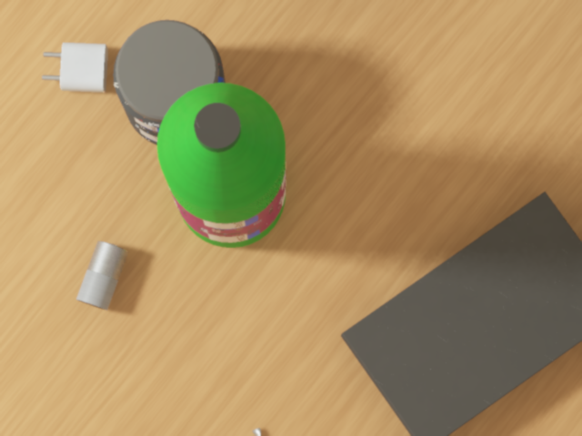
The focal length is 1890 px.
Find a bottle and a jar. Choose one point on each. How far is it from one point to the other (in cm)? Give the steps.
Bottle: at (225, 163), depth ≈ 124.5 cm
Jar: at (162, 71), depth ≈ 141.7 cm
Offset in the image plane ≈ 9.1 cm
Depth offset = 141.7 − 124.5 = 17.2 cm
Distance = √(offset in the image plane² + depth offset²) = √(9.1² + 17.2²) = 19.5 cm
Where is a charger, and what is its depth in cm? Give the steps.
Location: (81, 67)
Opposite edges: (74, 90), (75, 43)
Size in the image = √((75 − 74)² + (90 − 43)²) = 47 px
Real size ≈ 3.8 cm
Distance = focal length × real size ÷ size in the image = 1890 × 3.8 ÷ 47 = 152.8 cm
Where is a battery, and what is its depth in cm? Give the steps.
Location: (102, 275)
Opposite edges: (91, 305), (113, 244)
Size in the image = √((113 − 91)² + (305 − 244)²) = 65 px
Real size ≈ 5.2 cm
Distance = focal length × real size ÷ size in the image = 1890 × 5.2 ÷ 65 = 151.2 cm
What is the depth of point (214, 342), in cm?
150.7
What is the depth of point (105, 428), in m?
1.499
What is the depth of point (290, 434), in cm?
149.8
